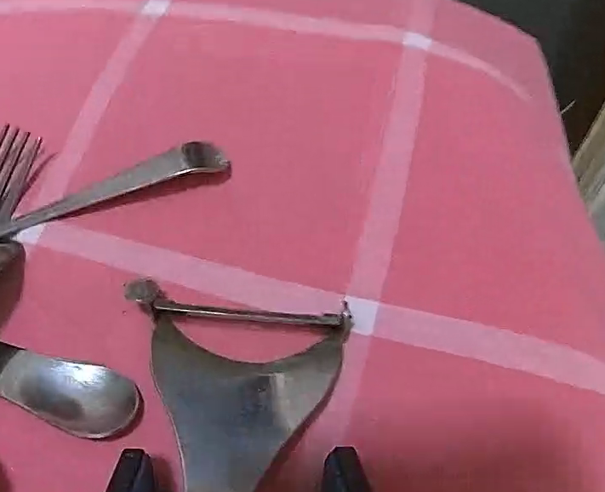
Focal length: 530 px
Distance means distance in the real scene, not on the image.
Euclidean point (343,8)–point (388,223) ... 8 cm
depth at point (519,18) ... 89 cm
estimated depth of point (5,445) ... 10 cm
point (70,279) distance from lens ... 12 cm
point (343,8) vs point (388,223) closest ... point (388,223)
lens-to-point (2,344) distance ... 11 cm
